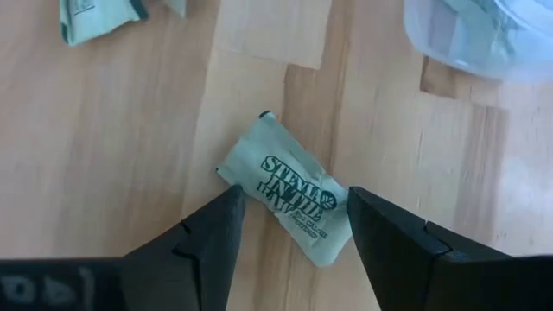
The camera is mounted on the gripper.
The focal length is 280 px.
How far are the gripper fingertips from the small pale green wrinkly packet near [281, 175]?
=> About 1.3 cm
